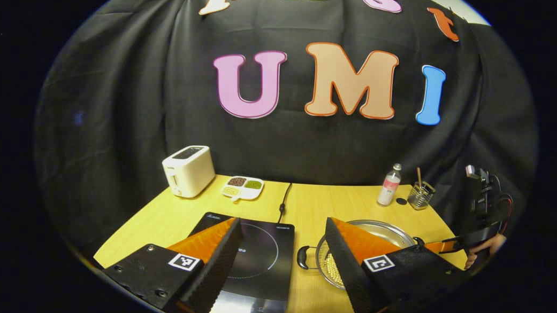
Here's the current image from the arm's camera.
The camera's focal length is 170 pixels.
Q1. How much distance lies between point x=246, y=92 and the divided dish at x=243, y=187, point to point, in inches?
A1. About 16.6 inches

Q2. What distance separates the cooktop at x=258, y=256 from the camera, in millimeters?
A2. About 308 millimeters

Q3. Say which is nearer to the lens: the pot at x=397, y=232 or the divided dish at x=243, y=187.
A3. The pot

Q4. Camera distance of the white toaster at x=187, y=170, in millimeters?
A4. About 538 millimeters

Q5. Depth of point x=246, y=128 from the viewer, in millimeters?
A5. About 661 millimeters

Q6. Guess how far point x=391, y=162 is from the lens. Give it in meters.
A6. About 0.627 meters

